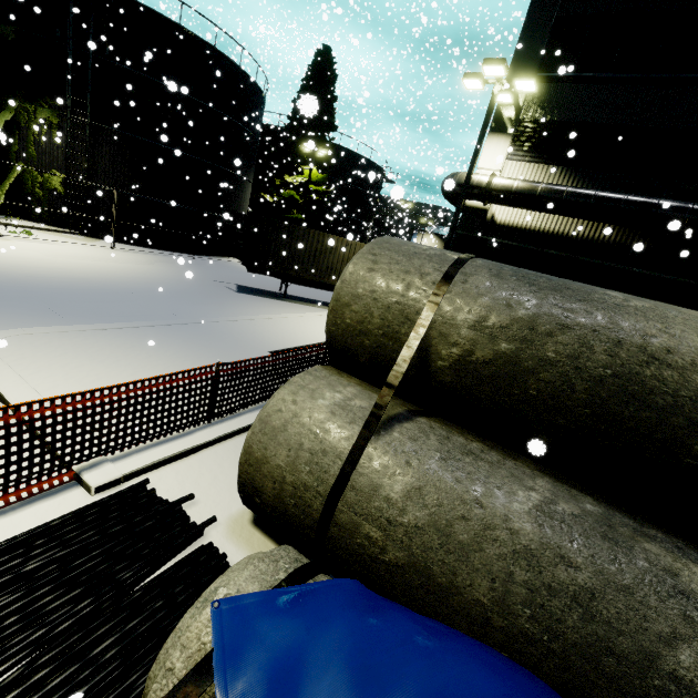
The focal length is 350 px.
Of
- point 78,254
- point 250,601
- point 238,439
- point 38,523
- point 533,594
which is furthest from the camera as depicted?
point 78,254

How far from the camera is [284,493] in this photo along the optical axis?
3601 millimetres

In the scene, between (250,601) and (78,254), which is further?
(78,254)

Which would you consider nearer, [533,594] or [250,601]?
[250,601]

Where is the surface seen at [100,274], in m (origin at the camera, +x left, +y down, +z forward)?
(9.88, -2.96, 14.15)

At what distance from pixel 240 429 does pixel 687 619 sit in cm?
553

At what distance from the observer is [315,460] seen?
3.52m

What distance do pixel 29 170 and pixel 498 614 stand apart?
89.6ft

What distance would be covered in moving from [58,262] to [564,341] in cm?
1790

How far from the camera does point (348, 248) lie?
18.2 metres

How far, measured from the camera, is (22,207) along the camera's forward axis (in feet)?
64.9

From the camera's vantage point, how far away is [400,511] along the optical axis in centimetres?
310

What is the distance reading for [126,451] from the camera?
4.81m

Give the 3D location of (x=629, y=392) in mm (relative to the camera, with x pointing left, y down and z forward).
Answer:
(-2334, 365, 2933)

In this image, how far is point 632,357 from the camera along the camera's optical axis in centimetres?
299

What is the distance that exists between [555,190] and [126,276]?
16.8 meters

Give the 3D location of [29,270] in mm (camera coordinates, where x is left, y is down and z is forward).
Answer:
(10968, -2673, 12233)

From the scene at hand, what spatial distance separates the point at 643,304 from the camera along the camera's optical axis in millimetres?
3323

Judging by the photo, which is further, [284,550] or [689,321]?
[689,321]

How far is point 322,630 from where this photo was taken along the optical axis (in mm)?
1431

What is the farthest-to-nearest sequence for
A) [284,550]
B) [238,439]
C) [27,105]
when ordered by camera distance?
[27,105]
[238,439]
[284,550]

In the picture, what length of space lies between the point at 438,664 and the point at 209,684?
844 mm

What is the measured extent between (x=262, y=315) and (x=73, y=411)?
9.43 metres
